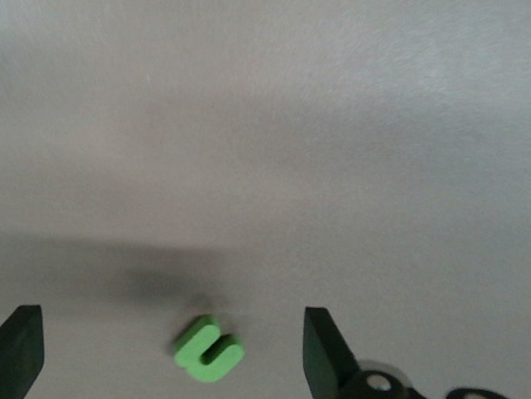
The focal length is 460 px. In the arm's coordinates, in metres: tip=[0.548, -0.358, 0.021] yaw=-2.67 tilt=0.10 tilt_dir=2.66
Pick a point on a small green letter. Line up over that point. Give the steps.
Small green letter: at (207, 349)
Spot straight below the gripper: (173, 293)
Gap right in the image ~ 0.014 m
Gap up in the image ~ -0.026 m
Image right, in the arm's axes = (cos(yaw), sin(yaw)) = (cos(-2.67), sin(-2.67)) = (-0.891, -0.454)
Image up, in the arm's axes = (-sin(yaw), cos(yaw)) = (0.454, -0.891)
Move = gap right * image right + gap up * image up = 0.014 * (-0.891, -0.454) + (-0.026) * (0.454, -0.891) = (-0.024, 0.017) m
Goal = tip + move = (0.548, -0.358) + (-0.024, 0.017) = (0.524, -0.341) m
Distance to move = sqrt((-0.024)**2 + 0.017**2) = 0.029 m
Already lined up (within 0.02 m)? 0.029 >= 0.02, so no
